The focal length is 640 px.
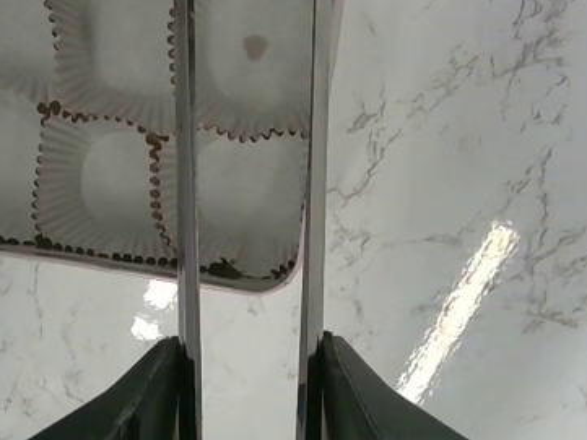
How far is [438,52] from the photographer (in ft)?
0.917

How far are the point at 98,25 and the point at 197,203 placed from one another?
8.4 cm

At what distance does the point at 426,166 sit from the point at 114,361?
18.2 centimetres

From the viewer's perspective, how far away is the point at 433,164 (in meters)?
0.290

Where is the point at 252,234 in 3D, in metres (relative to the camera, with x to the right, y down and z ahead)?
(-0.018, 0.007, 0.285)

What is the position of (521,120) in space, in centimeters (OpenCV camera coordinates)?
(9.7, -4.2, 28.3)

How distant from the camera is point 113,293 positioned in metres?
0.312

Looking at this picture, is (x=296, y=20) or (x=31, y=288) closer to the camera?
(x=296, y=20)

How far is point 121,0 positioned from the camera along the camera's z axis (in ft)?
0.818

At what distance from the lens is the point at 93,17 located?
0.251 metres

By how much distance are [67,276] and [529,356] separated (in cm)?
22.9

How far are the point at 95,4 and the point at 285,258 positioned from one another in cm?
12.5

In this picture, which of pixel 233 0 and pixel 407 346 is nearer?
pixel 233 0

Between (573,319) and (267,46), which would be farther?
(573,319)

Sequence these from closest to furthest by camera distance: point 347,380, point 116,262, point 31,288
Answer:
point 347,380 < point 116,262 < point 31,288

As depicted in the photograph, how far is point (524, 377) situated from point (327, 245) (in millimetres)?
116

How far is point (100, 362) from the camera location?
32.1cm

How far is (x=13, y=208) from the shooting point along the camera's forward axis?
0.934 ft

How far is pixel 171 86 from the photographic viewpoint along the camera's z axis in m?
0.261

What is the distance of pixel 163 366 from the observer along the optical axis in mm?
119

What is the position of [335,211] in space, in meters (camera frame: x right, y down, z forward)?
(0.019, -0.003, 0.297)

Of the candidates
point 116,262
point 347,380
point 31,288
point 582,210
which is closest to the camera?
point 347,380

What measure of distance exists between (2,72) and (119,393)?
0.201 m
